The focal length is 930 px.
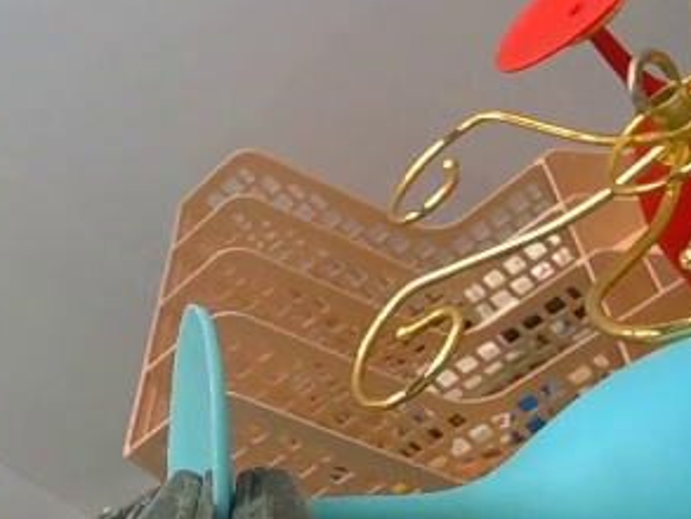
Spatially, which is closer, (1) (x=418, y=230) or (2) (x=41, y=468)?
(1) (x=418, y=230)

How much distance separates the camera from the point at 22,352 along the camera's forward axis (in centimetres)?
105.4

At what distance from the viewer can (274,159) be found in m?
0.81

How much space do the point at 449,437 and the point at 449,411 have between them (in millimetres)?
22

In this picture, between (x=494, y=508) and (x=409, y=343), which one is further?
(x=409, y=343)

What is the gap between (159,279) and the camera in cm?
97.9

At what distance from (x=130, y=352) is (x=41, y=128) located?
0.922 feet

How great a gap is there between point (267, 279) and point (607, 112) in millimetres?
350

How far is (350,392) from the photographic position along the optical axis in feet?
2.10

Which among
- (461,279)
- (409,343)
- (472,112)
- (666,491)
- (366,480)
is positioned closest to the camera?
(666,491)

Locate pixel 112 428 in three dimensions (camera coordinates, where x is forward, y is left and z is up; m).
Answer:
(1.114, 0.288, -0.207)

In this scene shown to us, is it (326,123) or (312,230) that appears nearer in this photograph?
(312,230)

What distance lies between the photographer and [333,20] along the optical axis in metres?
0.81

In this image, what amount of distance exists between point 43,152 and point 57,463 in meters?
0.46

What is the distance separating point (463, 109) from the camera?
0.85 metres

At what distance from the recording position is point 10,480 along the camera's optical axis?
1166 mm

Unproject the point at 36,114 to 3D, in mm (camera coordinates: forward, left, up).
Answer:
(876, 291, 136)

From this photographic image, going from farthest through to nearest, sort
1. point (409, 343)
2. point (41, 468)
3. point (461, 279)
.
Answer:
point (41, 468) → point (461, 279) → point (409, 343)

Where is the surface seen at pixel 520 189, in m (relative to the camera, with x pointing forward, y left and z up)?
(0.833, -0.150, 0.058)

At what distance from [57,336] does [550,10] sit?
0.80 metres

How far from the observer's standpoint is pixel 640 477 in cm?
14.7

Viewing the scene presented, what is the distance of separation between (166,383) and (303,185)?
10.34 inches

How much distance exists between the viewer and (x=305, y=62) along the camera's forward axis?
0.83m
